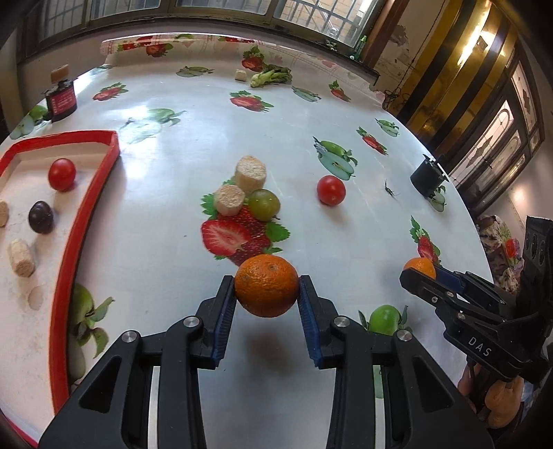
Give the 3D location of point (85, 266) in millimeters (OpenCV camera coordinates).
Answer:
(-136, 30, 116)

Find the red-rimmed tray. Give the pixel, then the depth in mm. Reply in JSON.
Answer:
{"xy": [88, 214], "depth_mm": 124}

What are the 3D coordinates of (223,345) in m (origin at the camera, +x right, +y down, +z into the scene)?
(-0.017, 0.047, 0.073)

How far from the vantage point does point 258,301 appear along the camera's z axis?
10.0cm

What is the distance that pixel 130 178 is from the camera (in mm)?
171

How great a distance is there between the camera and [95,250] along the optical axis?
0.125 m

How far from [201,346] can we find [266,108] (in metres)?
0.350

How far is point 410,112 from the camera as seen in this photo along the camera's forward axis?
3.401 feet

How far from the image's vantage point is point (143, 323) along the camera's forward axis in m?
0.113

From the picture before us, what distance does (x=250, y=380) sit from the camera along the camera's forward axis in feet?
0.368

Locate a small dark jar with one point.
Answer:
(61, 98)

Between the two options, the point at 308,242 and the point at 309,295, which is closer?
the point at 309,295

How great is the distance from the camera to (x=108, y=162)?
14.8 cm

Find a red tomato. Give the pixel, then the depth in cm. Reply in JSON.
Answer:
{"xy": [331, 190], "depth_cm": 20.6}

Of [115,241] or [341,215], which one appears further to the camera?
[341,215]

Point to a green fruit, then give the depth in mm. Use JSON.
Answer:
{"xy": [264, 204], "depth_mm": 171}

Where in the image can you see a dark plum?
(40, 217)

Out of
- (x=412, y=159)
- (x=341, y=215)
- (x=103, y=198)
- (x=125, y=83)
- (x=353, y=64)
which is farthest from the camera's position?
(x=353, y=64)

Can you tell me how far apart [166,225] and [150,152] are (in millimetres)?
99

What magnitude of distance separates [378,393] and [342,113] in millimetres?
512

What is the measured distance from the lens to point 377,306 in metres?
0.170

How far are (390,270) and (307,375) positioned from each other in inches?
5.60
